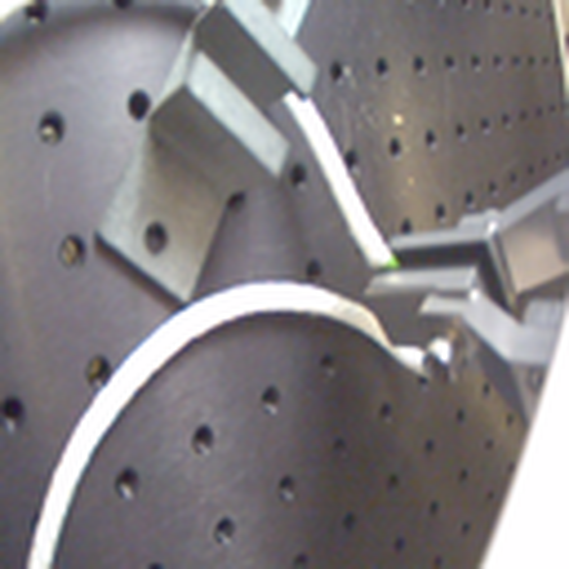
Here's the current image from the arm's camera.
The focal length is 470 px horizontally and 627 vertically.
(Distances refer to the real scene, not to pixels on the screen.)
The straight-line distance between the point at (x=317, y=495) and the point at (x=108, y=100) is 12 centimetres.
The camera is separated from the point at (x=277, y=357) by 15 centimetres.
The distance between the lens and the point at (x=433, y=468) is 20 centimetres.
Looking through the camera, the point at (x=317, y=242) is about 16 centimetres away.
